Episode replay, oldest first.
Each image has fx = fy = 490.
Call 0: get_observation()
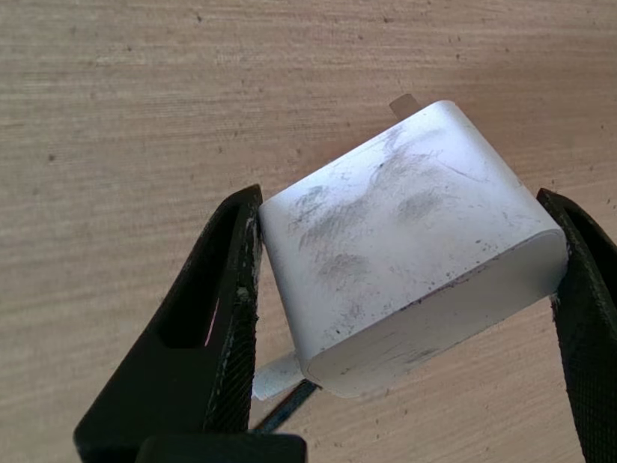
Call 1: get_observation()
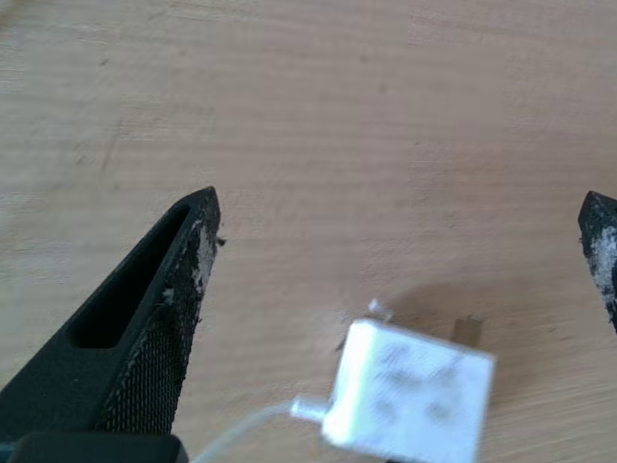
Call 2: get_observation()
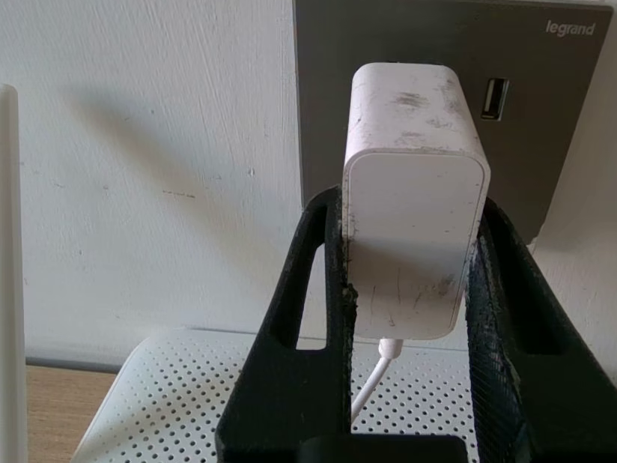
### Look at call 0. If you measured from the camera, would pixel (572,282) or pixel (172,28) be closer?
Pixel (572,282).

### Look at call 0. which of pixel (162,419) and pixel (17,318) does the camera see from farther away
Pixel (17,318).

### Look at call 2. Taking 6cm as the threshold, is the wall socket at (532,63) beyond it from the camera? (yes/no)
Yes.

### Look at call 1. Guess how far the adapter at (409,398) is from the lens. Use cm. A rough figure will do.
18cm.

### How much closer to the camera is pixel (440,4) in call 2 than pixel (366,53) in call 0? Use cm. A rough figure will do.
3cm.

